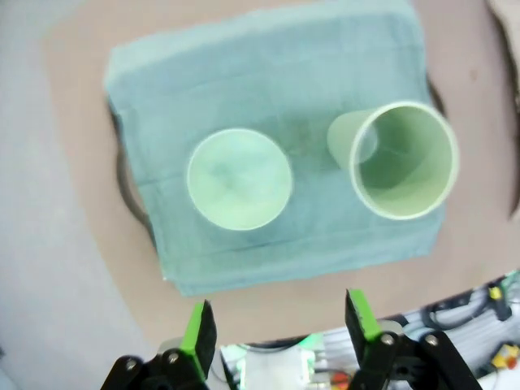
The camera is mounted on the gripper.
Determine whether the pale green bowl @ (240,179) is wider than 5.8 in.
no
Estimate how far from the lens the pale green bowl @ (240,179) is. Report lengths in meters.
Looks like 0.345 m.
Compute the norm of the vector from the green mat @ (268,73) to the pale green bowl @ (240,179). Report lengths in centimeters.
Estimated: 13.0 cm.
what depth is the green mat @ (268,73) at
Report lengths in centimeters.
Close to 32.2 cm.
